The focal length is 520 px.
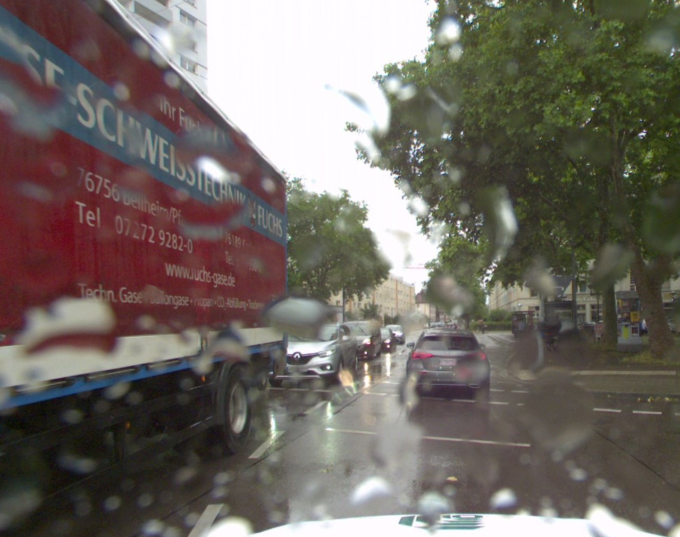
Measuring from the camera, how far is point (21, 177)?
3.21 m

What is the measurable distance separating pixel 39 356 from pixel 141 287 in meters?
1.15

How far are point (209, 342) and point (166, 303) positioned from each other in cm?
98

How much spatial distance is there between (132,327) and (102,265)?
54cm

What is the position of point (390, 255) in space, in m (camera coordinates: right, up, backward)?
(6.72, 1.50, -64.31)

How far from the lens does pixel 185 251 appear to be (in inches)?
200

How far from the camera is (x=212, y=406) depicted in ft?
19.2

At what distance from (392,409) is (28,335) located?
24.1 ft

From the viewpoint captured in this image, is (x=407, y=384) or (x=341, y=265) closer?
(x=407, y=384)

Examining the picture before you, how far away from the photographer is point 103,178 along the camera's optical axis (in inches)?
156

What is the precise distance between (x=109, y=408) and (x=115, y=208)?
4.49 ft

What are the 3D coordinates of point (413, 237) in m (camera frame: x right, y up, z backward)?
(4.57, 1.79, -30.67)

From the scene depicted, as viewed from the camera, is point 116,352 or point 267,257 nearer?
point 116,352

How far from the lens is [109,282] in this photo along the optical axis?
393 cm

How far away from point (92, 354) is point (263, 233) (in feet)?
12.8

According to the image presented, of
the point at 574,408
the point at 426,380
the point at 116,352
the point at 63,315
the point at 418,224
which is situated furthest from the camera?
the point at 418,224

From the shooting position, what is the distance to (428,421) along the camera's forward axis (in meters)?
7.86

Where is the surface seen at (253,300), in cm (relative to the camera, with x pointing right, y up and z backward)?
(-103, -43, -685)

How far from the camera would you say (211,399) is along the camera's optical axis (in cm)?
590

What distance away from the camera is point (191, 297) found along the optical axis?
516cm

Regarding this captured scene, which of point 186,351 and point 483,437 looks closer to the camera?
point 186,351

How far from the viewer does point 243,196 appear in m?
6.78

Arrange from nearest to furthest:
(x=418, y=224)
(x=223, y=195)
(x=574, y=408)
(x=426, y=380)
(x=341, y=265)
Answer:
(x=223, y=195)
(x=574, y=408)
(x=426, y=380)
(x=418, y=224)
(x=341, y=265)
